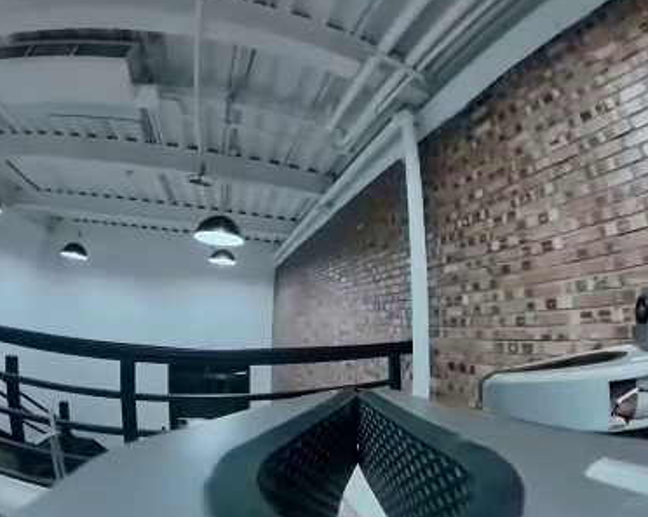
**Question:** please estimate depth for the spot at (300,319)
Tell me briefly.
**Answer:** Maybe 13.7 feet.

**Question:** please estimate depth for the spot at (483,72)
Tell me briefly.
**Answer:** Maybe 3.9 feet.

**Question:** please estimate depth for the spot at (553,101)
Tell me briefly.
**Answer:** Maybe 2.7 feet.

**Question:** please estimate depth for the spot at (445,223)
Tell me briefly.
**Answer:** Maybe 4.8 feet.

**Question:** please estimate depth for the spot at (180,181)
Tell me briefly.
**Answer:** Maybe 12.3 feet.

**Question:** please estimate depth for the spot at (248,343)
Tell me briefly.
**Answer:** Maybe 19.1 feet.

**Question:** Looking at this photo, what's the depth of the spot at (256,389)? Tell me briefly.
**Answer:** Around 19.8 feet.

